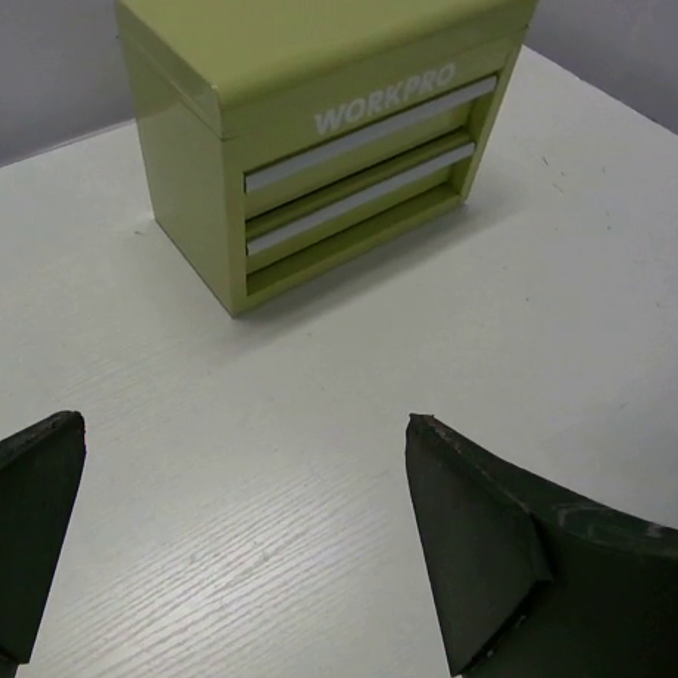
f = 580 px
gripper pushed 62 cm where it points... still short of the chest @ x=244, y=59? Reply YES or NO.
NO
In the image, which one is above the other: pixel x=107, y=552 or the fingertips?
the fingertips
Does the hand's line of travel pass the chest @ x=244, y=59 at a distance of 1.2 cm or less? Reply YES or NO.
NO
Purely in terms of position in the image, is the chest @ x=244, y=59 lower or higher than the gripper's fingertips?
higher
